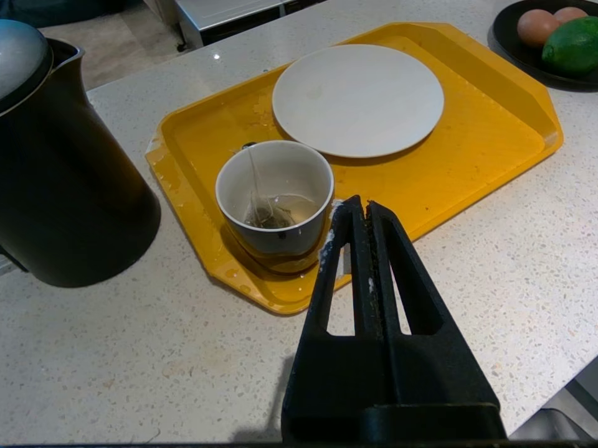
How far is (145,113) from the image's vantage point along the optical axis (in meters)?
0.509

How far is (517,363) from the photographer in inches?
12.35

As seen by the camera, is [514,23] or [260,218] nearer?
[260,218]

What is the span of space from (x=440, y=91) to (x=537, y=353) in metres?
0.310

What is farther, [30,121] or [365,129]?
[365,129]

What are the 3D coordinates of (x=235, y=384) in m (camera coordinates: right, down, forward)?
(-0.050, 0.128, 0.324)

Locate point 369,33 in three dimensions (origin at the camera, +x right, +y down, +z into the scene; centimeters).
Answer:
(9.8, -26.4, 55.5)

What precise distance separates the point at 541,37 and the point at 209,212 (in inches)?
18.66

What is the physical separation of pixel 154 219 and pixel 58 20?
89.76 inches

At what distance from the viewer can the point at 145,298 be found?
37.3 cm

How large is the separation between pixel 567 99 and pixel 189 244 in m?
0.479

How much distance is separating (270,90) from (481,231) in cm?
30.7

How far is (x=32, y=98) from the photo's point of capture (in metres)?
0.268

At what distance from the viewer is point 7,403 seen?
1.085ft

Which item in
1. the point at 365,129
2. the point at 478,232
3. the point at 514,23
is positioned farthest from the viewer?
the point at 514,23

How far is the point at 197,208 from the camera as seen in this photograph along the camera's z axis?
0.388 metres

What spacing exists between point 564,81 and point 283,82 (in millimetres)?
349

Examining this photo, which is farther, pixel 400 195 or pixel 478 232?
pixel 400 195

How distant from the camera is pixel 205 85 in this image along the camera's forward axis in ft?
1.756

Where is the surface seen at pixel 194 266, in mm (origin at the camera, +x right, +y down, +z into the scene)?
(-96, 39, 387)

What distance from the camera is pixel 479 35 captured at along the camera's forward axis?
56.5 centimetres

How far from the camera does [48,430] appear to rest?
0.317 meters

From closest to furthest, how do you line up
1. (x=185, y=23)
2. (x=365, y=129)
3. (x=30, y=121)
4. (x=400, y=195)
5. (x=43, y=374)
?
1. (x=30, y=121)
2. (x=43, y=374)
3. (x=400, y=195)
4. (x=365, y=129)
5. (x=185, y=23)
